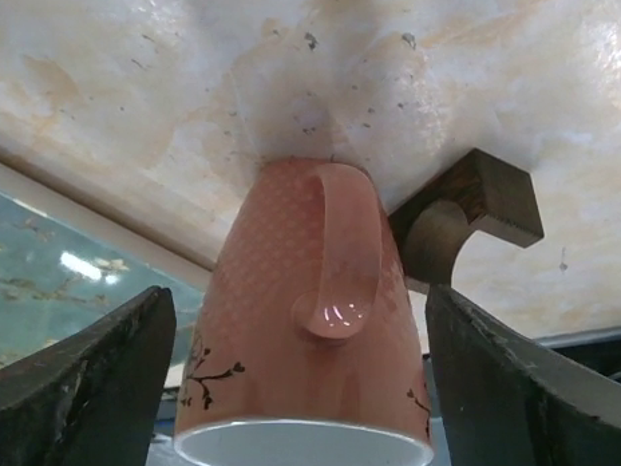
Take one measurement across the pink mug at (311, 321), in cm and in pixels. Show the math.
Physical size ~ 6.8 cm
Edges: (201, 312), (415, 330)
Size in pixels = sqrt((415 - 201)**2 + (330 - 312)**2) = 215 px
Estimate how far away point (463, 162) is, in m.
0.219
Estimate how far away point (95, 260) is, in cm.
28.1
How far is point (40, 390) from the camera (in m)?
0.080
